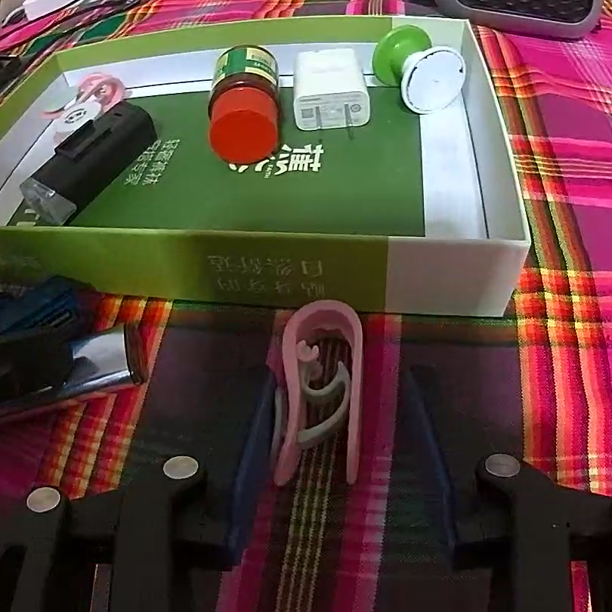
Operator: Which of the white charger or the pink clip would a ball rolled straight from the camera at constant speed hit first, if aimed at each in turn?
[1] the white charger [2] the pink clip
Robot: 2
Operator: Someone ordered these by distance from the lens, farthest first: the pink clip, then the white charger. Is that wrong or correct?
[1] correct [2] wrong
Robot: 2
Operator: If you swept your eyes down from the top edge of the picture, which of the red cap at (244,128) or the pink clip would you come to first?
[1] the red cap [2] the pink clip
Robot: 1
